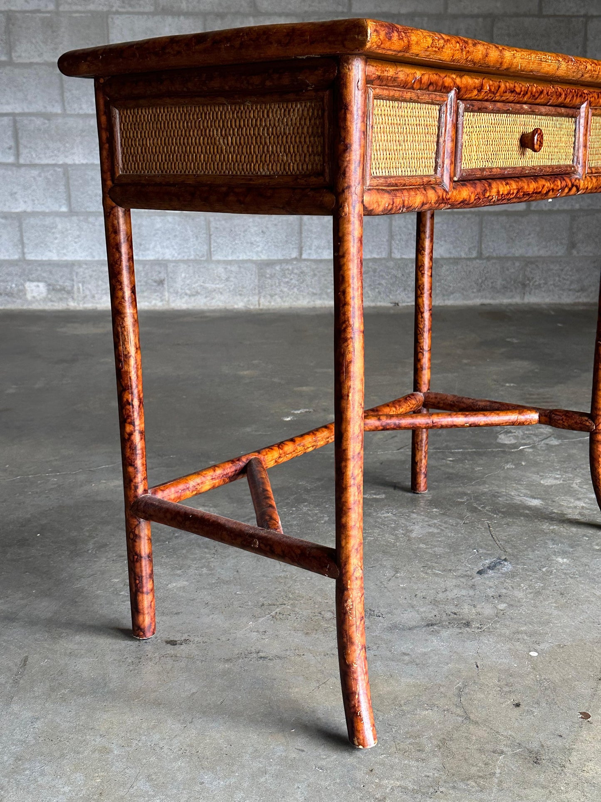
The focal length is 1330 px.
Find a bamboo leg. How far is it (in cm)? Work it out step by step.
Position in the image: (352, 398)
Edge pixels: (348, 56), (357, 744)
Size in the image = sqrt((357 - 348)^2 + (744 - 56)^2) = 688 px
Actual size: about 72.0 cm
Distance = focal length * actual size / size in the image = 1330 * 72.0 / 688 = 139.2 cm
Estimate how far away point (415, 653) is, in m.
1.626
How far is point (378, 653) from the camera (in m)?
1.630
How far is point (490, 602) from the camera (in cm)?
176.4
